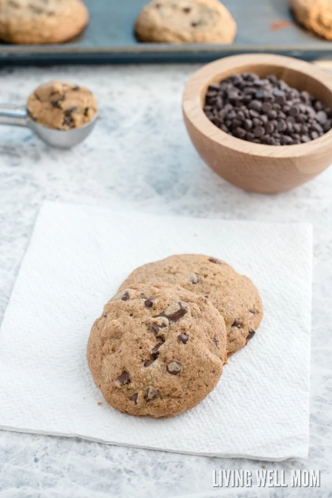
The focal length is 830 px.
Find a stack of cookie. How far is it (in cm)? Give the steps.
Location: (171, 334)
Opposite edges: (103, 395), (237, 273)
Apparent span = √((237 - 103)² + (395 - 273)²) = 181 px
Actual span ≈ 8.7 cm
Depth = focal length × actual span / apparent span = 830 × 8.7 / 181 = 39.9 cm
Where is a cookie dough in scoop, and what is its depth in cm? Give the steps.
Location: (61, 105)
Opposite edges: (27, 103), (97, 108)
Apparent span = √((97 - 27)² + (108 - 103)²) = 70 px
Actual span ≈ 4.3 cm
Depth = focal length × actual span / apparent span = 830 × 4.3 / 70 = 51.0 cm
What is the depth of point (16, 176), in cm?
52.0
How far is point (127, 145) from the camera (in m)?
0.55
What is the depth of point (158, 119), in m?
0.57
